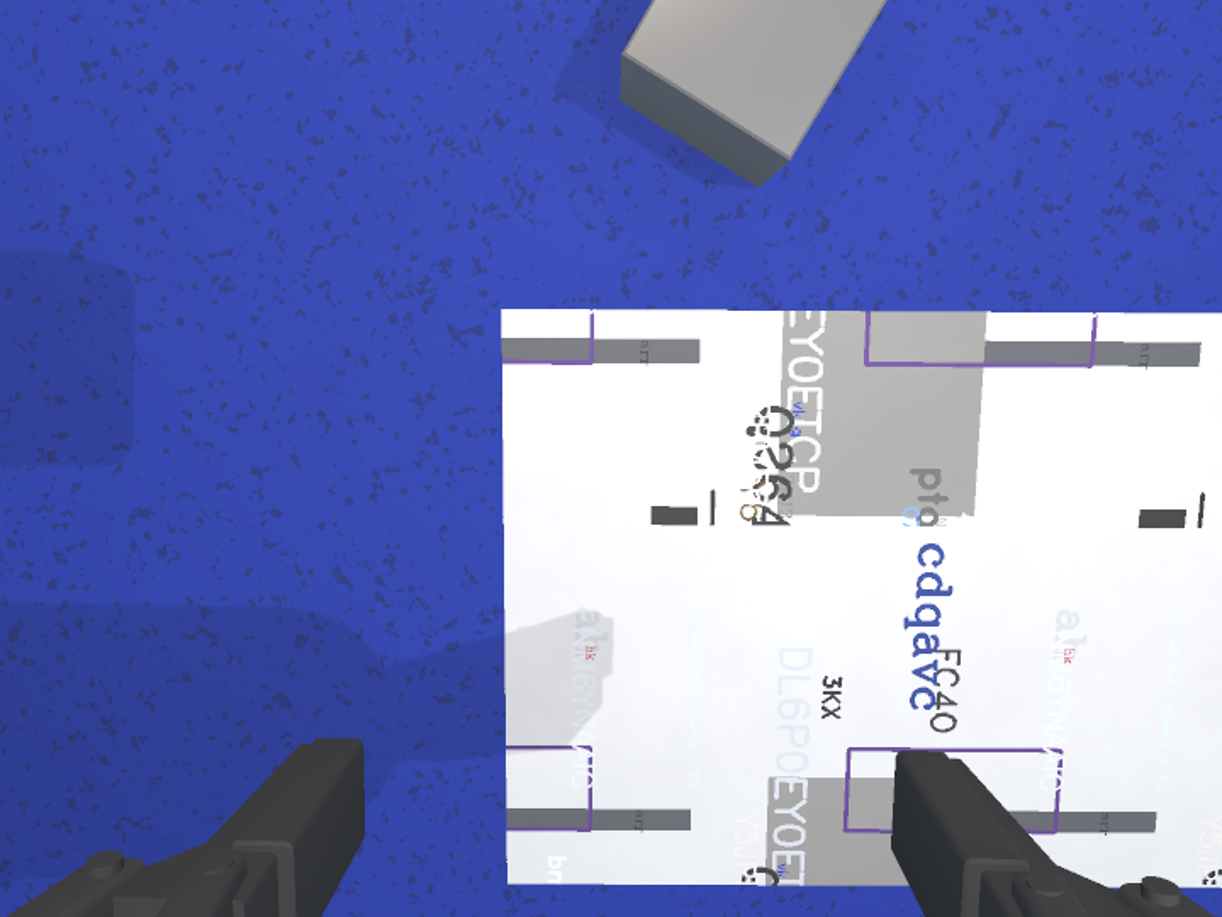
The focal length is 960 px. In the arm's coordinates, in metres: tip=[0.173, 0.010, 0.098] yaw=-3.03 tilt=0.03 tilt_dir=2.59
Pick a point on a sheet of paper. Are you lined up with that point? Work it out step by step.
Sheet of paper: at (857, 588)
Spot straight below the gripper: (619, 564)
Gap right in the picture ≈ 0.085 m
Gap up in the picture ≈ -0.007 m
Picture right, in the arm's axes = (cos(yaw), sin(yaw)) = (cos(-3.03), sin(-3.03)) = (-0.994, -0.111)
Picture up, in the arm's axes = (-sin(yaw), cos(yaw)) = (0.111, -0.994)
Move = gap right × picture right + gap up × picture up = 0.085 × (-0.994, -0.111) + (-0.007) × (0.111, -0.994) = (-0.085, -0.002) m
New position = tip + move = (0.173, 0.010) + (-0.085, -0.002) = (0.088, 0.008) m
Length of the move = √((-0.085)² + (-0.002)²) = 0.085 m
Lined up (within 0.02 m)? 0.085 ≥ 0.02, so no
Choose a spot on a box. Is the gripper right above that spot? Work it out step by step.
Box: at (742, 73)
Spot straight below the gripper: (619, 564)
Gap right in the picture ≈ 0.030 m
Gap up in the picture ≈ 0.152 m
Picture right, in the arm's axes = (cos(yaw), sin(yaw)) = (cos(-3.03), sin(-3.03)) = (-0.994, -0.111)
Picture up, in the arm's axes = (-sin(yaw), cos(yaw)) = (0.111, -0.994)
Move = gap right × picture right + gap up × picture up = 0.030 × (-0.994, -0.111) + 0.152 × (0.111, -0.994) = (-0.013, -0.154) m
New position = tip + move = (0.173, 0.010) + (-0.013, -0.154) = (0.160, -0.144) m
Length of the move = √((-0.013)² + (-0.154)²) = 0.155 m
Lined up (within 0.02 m)? 0.155 ≥ 0.02, so no
